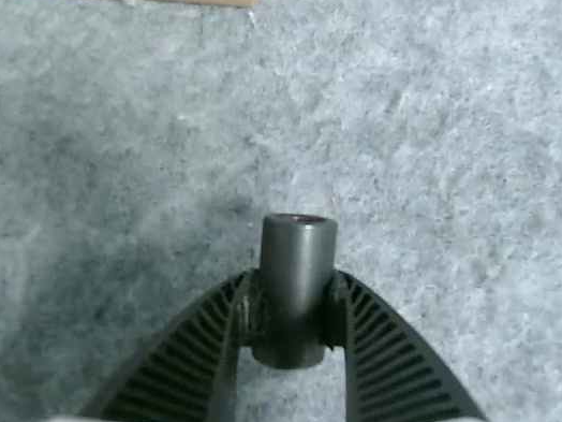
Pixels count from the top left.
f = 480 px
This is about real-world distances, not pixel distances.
**Question:** How far is pixel (463, 132) to pixel (538, 369)?
**Answer:** 8.1 cm.

**Question:** What distance is pixel (312, 187) from the camera at?
**Answer:** 16.8 cm.

**Question:** camera to pixel (459, 213) distance pls
**Answer:** 16.0 cm.

**Question:** Which is farther from the spot the photo was taken from, pixel (538, 369) or pixel (296, 303)?
**Answer:** Pixel (538, 369).

